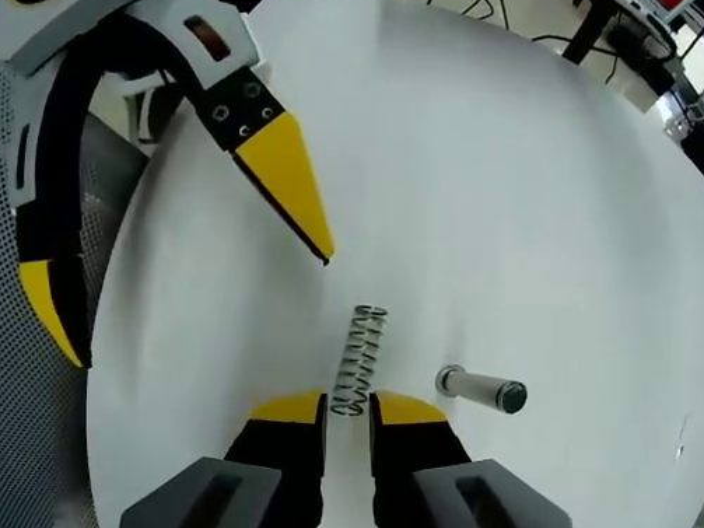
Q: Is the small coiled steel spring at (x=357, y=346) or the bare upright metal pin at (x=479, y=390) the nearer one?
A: the bare upright metal pin
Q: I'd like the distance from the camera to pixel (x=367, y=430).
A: 12 cm
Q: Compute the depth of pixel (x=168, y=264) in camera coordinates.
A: 14 cm
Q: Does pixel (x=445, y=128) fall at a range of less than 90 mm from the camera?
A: no
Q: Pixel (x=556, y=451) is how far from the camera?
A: 12 cm
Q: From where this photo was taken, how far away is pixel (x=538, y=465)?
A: 12 cm
